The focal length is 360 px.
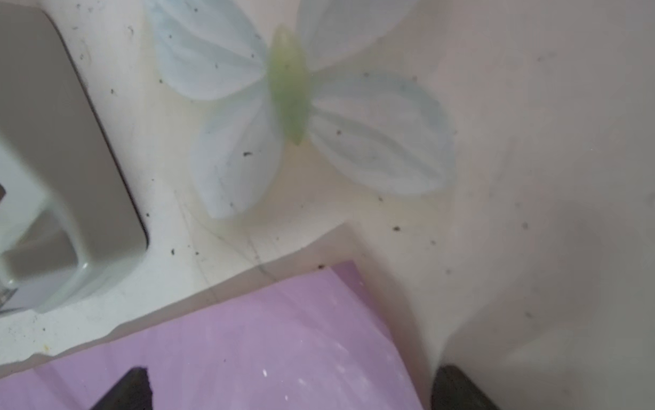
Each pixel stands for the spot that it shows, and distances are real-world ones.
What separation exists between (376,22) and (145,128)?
0.299ft

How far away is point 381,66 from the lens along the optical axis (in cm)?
9.5

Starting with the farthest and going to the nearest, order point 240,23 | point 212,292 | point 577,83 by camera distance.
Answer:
point 212,292, point 240,23, point 577,83

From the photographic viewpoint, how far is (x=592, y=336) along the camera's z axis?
0.09 metres

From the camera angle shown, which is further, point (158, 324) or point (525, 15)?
point (158, 324)

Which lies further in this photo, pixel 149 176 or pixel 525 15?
pixel 149 176

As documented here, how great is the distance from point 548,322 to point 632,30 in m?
0.06

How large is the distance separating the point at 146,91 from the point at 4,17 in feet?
0.21

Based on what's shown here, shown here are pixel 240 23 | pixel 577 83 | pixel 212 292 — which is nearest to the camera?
pixel 577 83

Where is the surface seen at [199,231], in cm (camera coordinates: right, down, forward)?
(-4.7, 0.9, 12.6)

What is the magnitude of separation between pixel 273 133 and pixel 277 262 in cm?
3.9

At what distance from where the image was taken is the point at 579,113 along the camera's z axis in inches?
3.22

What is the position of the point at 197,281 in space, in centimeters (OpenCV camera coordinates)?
(-4.9, 2.7, 13.1)

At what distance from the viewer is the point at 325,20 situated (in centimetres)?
9.8

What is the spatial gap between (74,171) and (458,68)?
0.13 metres

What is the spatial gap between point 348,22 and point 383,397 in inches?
3.93

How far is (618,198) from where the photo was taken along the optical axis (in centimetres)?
8.2

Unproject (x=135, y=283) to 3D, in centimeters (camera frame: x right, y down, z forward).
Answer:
(-8.0, 3.0, 14.3)

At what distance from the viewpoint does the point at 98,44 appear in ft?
0.43

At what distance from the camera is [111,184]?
0.13 meters

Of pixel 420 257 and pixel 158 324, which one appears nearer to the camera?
pixel 420 257

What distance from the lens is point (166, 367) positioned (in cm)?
14.4

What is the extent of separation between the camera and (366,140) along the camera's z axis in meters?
0.10
